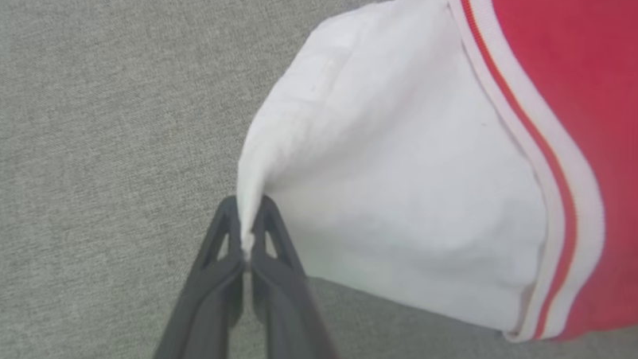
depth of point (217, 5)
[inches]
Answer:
About 6.9 inches
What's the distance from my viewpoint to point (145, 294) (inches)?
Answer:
About 5.5 inches
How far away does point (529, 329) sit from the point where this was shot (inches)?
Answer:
About 5.6 inches
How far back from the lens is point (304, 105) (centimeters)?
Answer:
About 12.4 centimeters
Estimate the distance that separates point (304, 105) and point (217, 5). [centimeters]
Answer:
About 8.8 centimeters
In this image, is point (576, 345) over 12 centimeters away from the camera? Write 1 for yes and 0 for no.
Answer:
1
